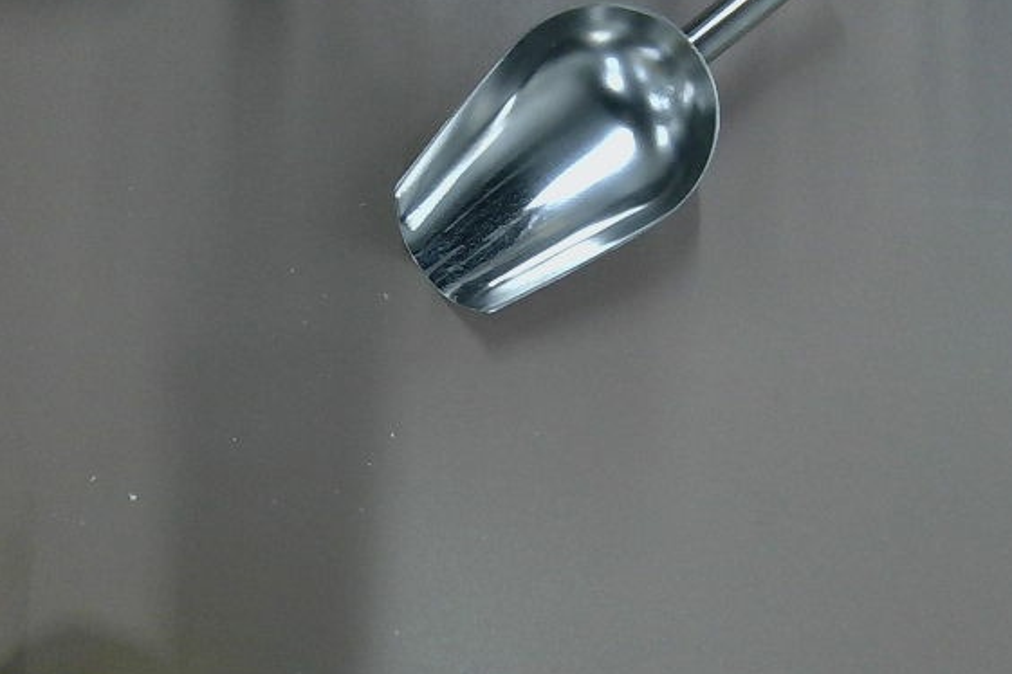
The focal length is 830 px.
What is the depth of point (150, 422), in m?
0.377
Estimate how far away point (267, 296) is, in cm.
38.1
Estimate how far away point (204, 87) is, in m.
0.386
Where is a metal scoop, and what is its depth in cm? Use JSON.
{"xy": [587, 132], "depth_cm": 35.8}
